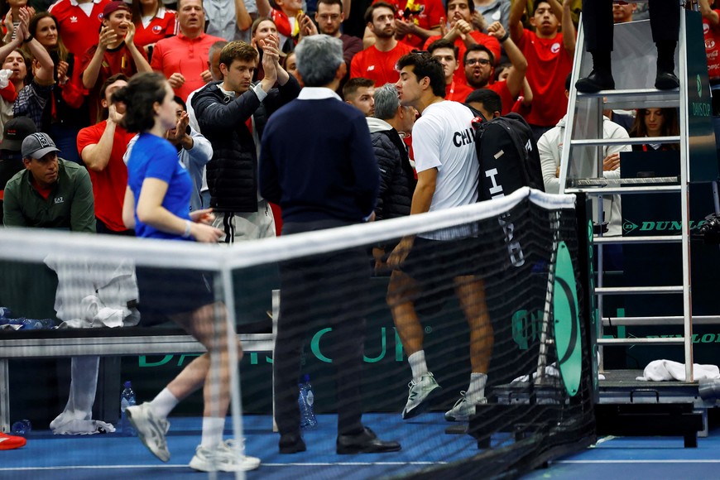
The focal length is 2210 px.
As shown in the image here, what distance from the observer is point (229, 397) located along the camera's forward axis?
8758mm

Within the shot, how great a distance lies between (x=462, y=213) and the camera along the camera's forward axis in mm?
10367

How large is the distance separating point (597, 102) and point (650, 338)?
3532 millimetres

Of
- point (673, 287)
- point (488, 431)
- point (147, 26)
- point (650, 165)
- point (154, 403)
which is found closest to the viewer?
point (154, 403)

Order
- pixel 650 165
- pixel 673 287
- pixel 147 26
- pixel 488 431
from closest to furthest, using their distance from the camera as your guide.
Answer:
pixel 488 431
pixel 673 287
pixel 650 165
pixel 147 26

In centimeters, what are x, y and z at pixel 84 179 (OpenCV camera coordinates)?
(-234, -52, 1884)

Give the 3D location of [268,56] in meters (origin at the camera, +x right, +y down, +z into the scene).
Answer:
(-0.65, -1.31, 15.78)

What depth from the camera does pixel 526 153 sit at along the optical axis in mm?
15414

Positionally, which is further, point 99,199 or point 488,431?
point 99,199

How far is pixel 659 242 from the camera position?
53.2ft

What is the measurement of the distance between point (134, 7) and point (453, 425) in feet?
40.4

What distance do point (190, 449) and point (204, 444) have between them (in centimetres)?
230

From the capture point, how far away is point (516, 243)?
1232 cm

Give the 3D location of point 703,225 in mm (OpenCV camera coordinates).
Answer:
(2481, -105, 16016)

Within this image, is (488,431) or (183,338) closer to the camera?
(488,431)

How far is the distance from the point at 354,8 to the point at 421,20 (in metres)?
1.53

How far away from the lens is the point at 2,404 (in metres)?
17.1

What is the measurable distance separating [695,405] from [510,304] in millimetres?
1681

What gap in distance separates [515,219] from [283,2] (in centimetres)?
1396

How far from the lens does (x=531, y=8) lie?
26.1 metres

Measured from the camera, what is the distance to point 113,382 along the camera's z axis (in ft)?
58.5

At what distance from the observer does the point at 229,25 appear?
25422mm

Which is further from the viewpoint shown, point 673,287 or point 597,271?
point 597,271
